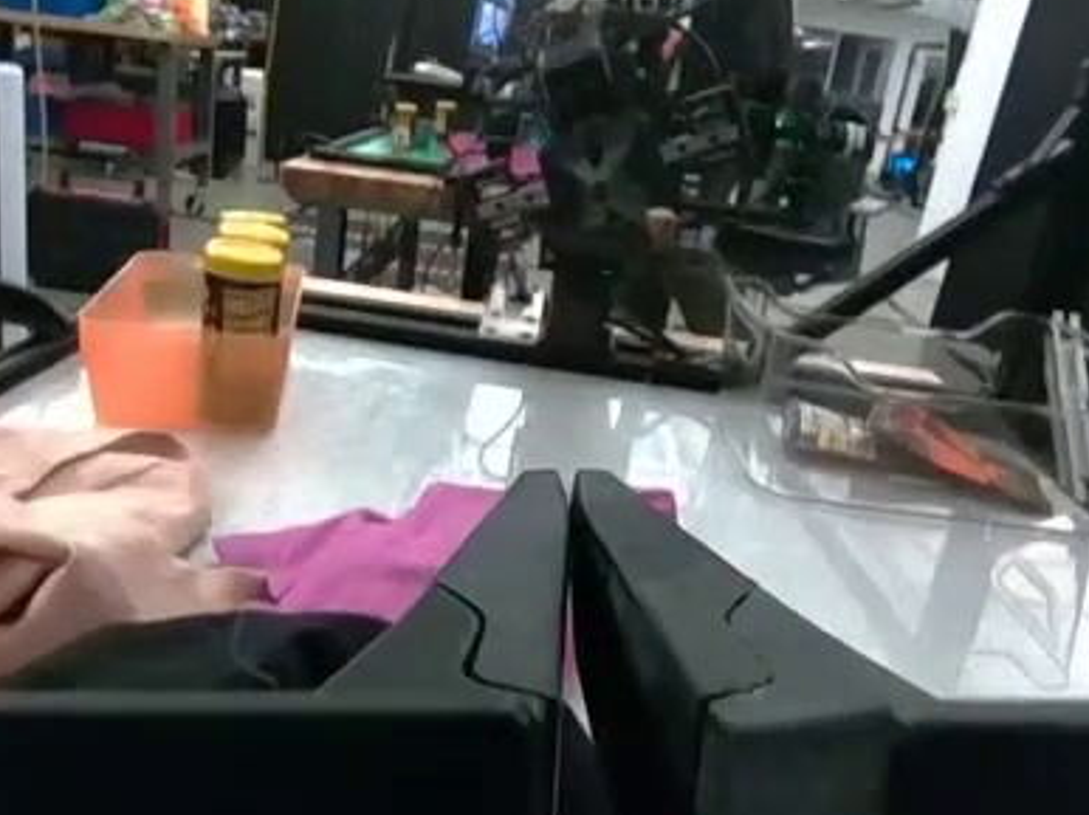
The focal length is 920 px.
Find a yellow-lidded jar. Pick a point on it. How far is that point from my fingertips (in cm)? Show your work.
Where the fingertips would meet: at (573, 518), depth ≈ 11.0 cm
Yellow-lidded jar: at (246, 266), depth ≈ 54.8 cm
Ahead = object depth − fingertip depth = 54.8 − 11.0 = 43.8 cm
Right of the fingertips ≈ -15.5 cm
Down from the fingertips ≈ -7.5 cm
Straight-line distance = √(ahead² + right² + down²) = √(43.8² + (-15.5)² + (-7.5)²) = 47.1 cm
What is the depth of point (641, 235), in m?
0.71
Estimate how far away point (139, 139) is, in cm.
464.7
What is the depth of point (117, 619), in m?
0.34
